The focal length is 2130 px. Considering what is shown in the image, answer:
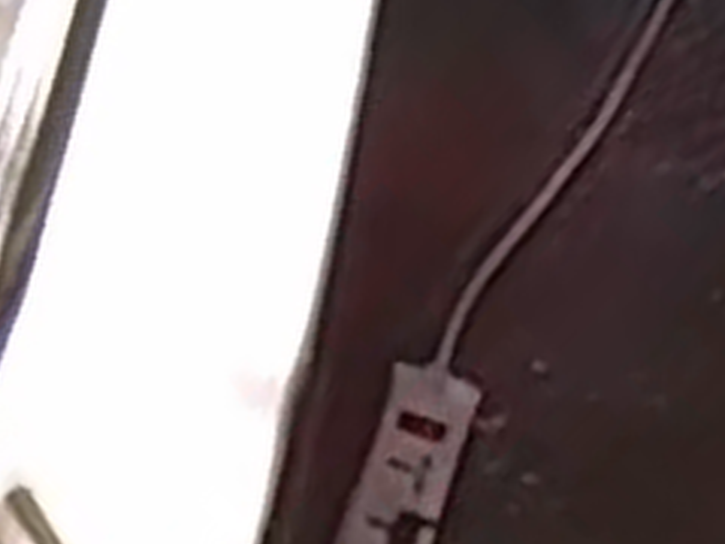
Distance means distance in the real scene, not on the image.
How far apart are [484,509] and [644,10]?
42.7 centimetres

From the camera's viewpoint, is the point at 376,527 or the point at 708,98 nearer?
the point at 376,527

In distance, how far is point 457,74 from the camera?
1609mm

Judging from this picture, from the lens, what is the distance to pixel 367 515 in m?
1.471

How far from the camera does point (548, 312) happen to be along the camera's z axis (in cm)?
154.5

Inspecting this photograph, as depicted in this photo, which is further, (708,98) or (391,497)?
(708,98)

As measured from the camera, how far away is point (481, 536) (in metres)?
1.488

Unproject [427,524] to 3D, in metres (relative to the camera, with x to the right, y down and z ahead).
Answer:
(0.043, 0.171, 1.466)

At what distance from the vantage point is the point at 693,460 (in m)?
1.519

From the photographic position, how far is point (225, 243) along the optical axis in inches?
37.00

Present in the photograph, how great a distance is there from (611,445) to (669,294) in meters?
0.130

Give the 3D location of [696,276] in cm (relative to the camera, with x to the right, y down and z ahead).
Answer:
(24.3, 0.3, 158.6)

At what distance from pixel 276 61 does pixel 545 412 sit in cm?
59.1

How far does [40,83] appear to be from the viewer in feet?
2.840

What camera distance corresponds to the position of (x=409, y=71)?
159.0 cm

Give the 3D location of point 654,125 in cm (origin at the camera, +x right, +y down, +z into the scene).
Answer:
(22.1, -11.2, 163.8)

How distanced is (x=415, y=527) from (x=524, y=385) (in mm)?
134

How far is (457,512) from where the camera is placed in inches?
58.93

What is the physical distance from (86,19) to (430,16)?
75.0 centimetres

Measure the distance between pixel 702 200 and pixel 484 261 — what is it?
7.22 inches
